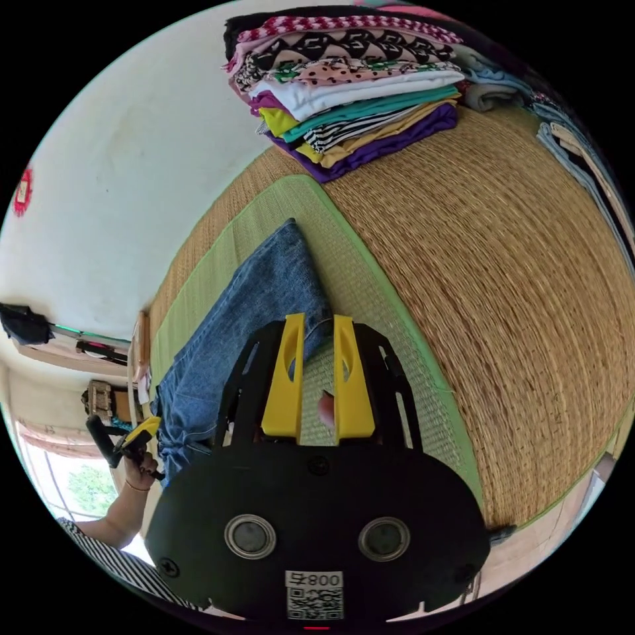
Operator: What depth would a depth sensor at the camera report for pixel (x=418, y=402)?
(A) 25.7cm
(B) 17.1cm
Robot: B
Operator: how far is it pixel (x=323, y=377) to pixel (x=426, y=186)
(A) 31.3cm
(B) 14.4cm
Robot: A
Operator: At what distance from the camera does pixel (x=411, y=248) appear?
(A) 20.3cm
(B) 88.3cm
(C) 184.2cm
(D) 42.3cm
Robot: A
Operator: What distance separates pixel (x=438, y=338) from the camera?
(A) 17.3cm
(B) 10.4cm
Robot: A
